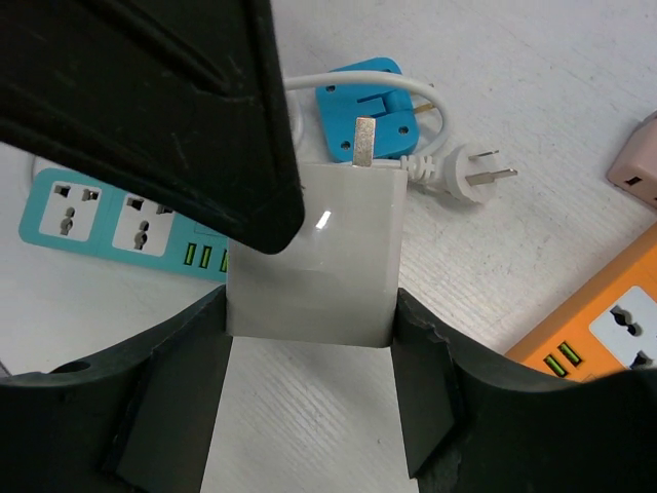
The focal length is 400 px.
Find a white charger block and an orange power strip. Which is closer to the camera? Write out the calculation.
White charger block: pixel (326, 290), depth ≈ 12.3 cm
Orange power strip: pixel (601, 334), depth ≈ 19.7 cm
Depths: 12.3 < 19.7
Closer: white charger block
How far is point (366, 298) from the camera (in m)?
0.12
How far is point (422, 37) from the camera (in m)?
0.27
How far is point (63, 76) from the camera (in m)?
0.06
